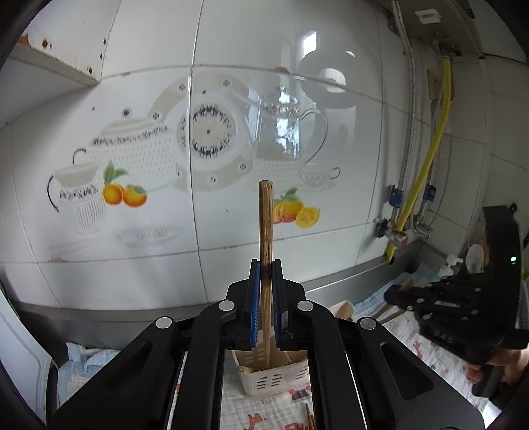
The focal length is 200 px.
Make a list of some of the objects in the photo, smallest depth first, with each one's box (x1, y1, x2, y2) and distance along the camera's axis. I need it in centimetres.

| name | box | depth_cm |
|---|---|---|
| white plastic basket | [232, 330, 310, 397] | 21.6 |
| metal valve | [374, 218, 408, 248] | 39.9 |
| metal valve | [414, 223, 433, 239] | 39.9 |
| blue cloth | [353, 263, 436, 321] | 44.0 |

